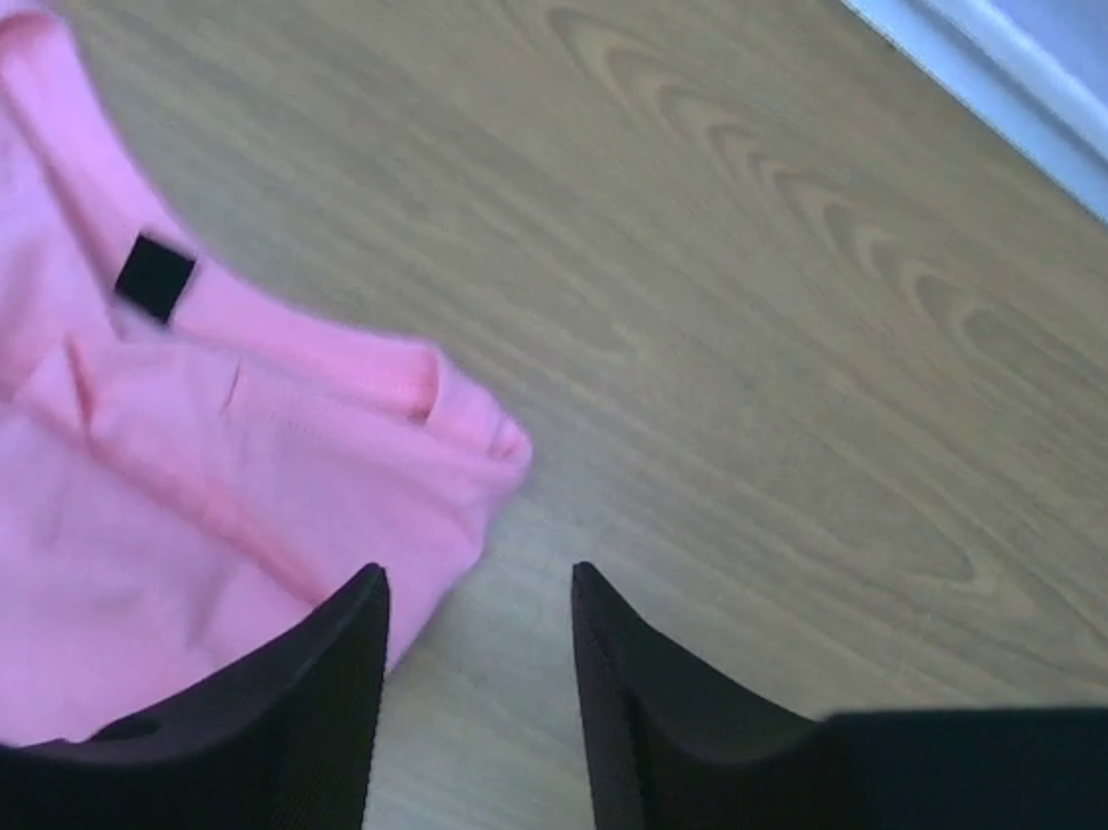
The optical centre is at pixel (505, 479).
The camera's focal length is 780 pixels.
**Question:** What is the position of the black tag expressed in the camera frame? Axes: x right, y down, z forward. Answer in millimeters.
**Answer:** (-95, -53, 208)

